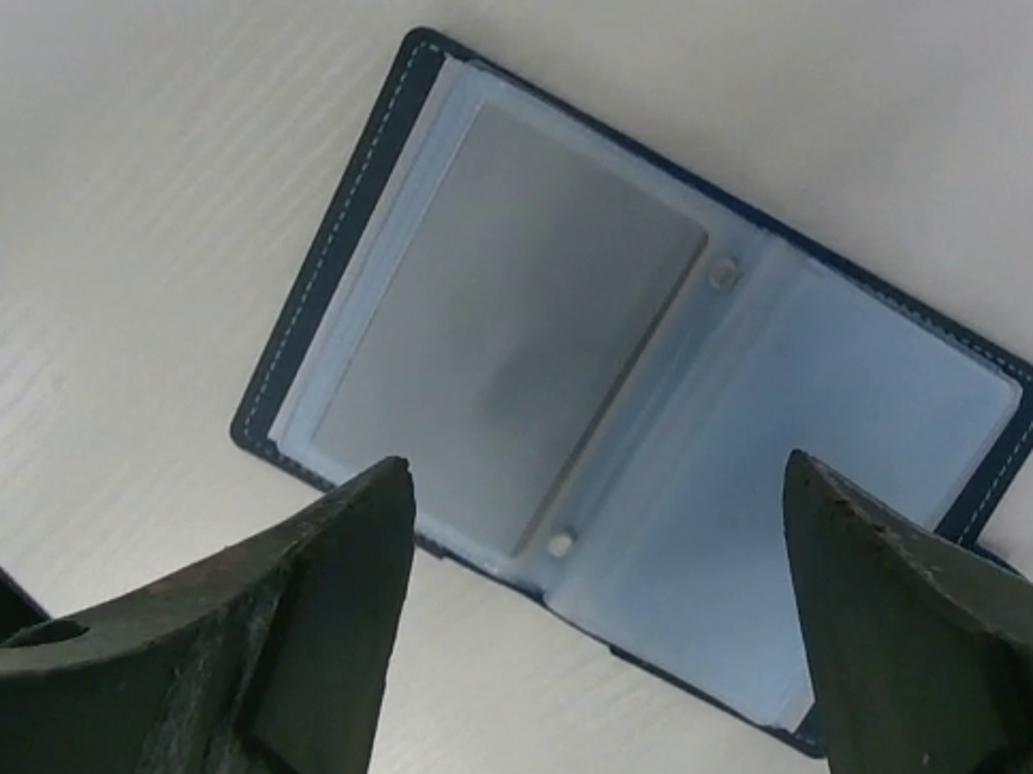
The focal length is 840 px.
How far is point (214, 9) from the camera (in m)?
0.176
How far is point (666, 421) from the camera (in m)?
0.180
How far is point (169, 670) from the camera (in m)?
0.064
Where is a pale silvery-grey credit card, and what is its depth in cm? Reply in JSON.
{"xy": [515, 323], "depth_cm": 17.8}
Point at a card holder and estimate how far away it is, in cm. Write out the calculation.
Location: (878, 440)
Edges: (525, 594), (742, 203)
Apparent span = √((742 - 525)² + (594 - 203)²) = 447 px
Actual span ≈ 10.0 cm
Depth = focal length · actual span / apparent span = 840 · 10.0 / 447 = 18.8 cm
